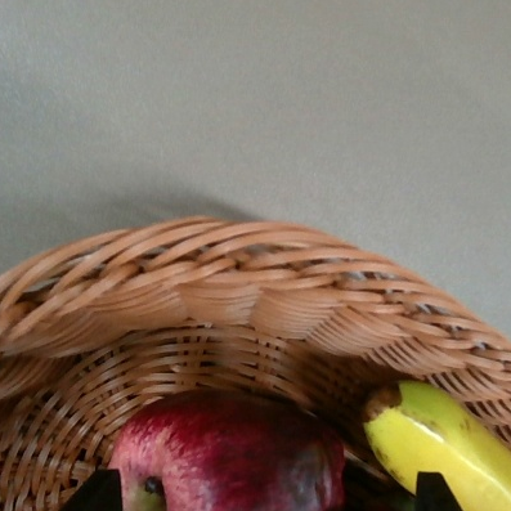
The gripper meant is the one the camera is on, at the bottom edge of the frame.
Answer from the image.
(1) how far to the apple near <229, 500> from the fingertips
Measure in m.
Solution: 0.029 meters
